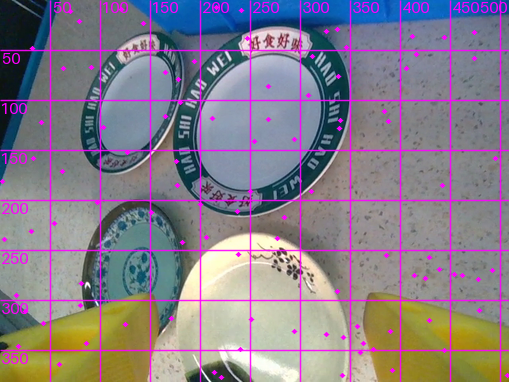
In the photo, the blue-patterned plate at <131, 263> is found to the left of the gripper.
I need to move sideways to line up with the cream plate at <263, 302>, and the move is 0.5 centimetres to the right.
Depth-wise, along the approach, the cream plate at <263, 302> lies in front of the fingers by 12.3 centimetres.
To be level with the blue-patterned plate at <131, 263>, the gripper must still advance 20.0 centimetres.
